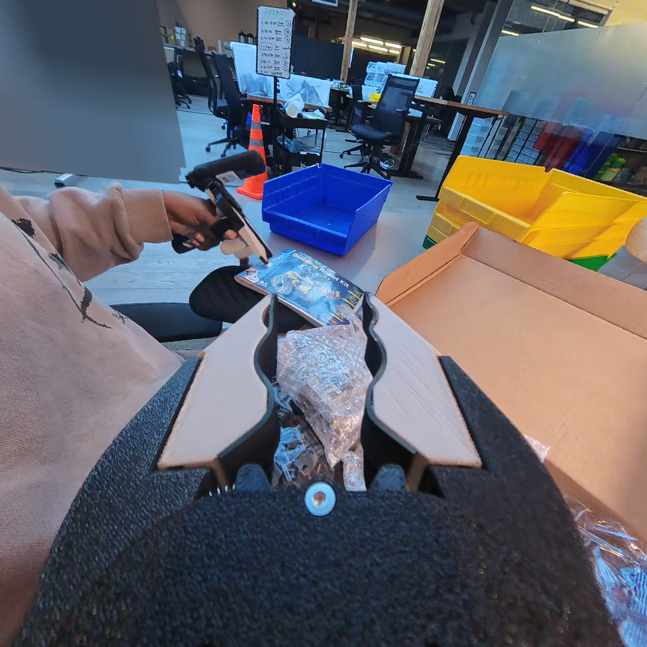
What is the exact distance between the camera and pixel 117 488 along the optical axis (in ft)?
0.186

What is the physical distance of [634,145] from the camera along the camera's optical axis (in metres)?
3.247

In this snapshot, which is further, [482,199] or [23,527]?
[482,199]

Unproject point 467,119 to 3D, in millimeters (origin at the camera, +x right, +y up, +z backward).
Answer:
(1535, 2178, -2893)

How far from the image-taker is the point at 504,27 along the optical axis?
4.422 meters

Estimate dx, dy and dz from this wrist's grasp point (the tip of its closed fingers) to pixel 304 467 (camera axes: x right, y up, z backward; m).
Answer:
(-0.015, -0.126, -0.059)

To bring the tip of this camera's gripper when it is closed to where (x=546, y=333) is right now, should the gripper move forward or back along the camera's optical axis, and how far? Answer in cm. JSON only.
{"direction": "forward", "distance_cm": 18.1}

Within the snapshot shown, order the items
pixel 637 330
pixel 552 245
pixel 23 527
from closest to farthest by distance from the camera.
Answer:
pixel 23 527 → pixel 637 330 → pixel 552 245

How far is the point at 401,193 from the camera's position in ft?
11.201

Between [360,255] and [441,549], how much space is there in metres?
0.591

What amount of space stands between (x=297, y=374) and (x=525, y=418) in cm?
22.8

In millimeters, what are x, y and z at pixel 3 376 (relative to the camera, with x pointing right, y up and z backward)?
(-169, -28, -144)

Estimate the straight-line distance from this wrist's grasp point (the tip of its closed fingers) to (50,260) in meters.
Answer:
0.230

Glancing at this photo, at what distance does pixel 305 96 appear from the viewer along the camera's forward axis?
7.911 feet

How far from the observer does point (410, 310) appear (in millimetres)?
366

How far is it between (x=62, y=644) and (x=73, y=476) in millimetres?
151

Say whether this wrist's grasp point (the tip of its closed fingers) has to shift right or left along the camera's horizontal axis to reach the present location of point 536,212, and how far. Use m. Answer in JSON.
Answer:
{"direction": "right", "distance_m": 0.497}

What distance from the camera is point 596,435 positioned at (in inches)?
10.00

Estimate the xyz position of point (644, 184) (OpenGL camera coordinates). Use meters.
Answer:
(4.415, 1.910, -3.738)

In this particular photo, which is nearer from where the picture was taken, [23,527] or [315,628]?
[315,628]

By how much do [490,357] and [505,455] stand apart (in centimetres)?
29.2

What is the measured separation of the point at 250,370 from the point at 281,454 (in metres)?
0.158

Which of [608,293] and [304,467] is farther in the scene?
[608,293]

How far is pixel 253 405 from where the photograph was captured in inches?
2.94

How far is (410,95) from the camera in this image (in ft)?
10.395

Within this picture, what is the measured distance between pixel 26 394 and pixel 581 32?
6.046m

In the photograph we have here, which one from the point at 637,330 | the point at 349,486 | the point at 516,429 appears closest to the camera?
the point at 516,429
